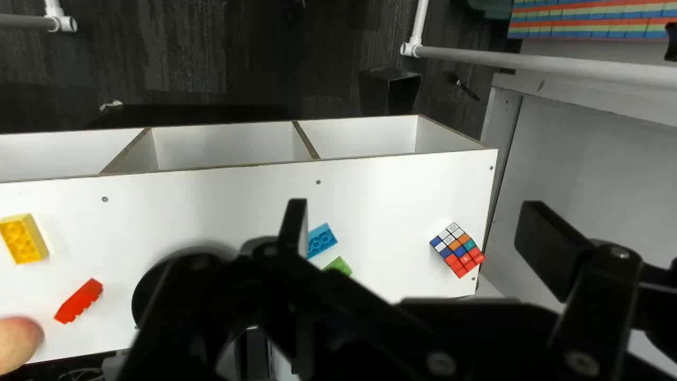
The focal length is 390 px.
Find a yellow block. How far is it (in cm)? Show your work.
Position in the image: (19, 232)
Edge pixels: (12, 216), (33, 261)
Size in pixels = √((33 − 12)² + (261 − 216)²) = 50 px
True size ≈ 6.6 cm
Distance = focal length × true size ÷ size in pixels = 390 × 6.6 ÷ 50 = 51.5 cm
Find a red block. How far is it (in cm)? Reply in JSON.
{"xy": [85, 295], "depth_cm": 57.4}
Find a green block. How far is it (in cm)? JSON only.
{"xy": [337, 261], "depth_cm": 65.5}
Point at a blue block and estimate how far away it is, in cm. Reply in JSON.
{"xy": [320, 236], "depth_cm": 62.3}
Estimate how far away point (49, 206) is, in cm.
52.4
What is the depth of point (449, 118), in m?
1.66
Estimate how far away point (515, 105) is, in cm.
158.2
